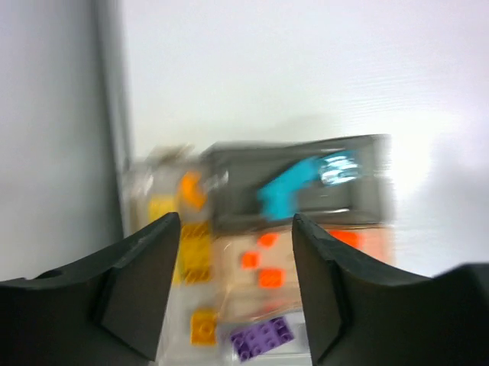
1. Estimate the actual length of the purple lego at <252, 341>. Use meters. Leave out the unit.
0.060
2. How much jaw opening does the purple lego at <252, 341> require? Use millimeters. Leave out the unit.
30
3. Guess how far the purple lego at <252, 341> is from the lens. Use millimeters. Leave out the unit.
308
